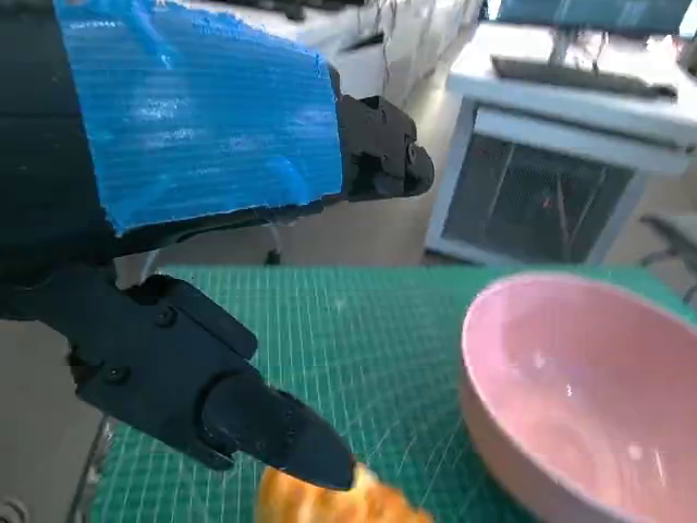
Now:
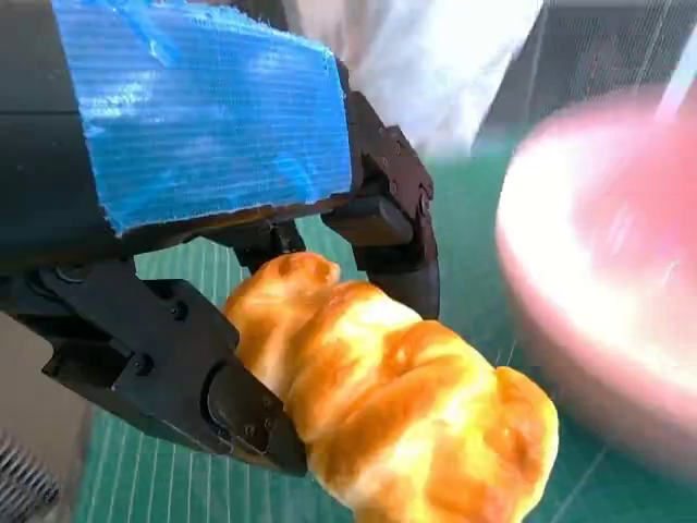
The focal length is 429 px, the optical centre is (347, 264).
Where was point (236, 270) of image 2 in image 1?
hidden
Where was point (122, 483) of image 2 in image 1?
[120, 501]
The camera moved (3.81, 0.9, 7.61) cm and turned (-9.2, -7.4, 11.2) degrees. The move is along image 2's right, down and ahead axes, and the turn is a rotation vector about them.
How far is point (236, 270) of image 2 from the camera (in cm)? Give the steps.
Match in image 1: hidden, so can't triangulate
Estimated depth ~ 31.1 cm
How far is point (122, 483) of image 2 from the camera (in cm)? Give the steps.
Match in image 1: (120, 501)
Lens distortion: small
With the camera's turn undone = (120, 501) rotated by (9.2, 7.4, -11.2) degrees = (237, 438)
Parallax in x = 237 - 122 = 115 px
Pixels from centre = 237 - 347 = -110 px
Depth = (focal length * move right - pixels from centre * move ahead) / parallax = (429 * 3.81 - (-110) * 7.61) / 115 = (1634.49 - (-837.1)) / 115 = 2471.59 / 115 = 21.5 cm
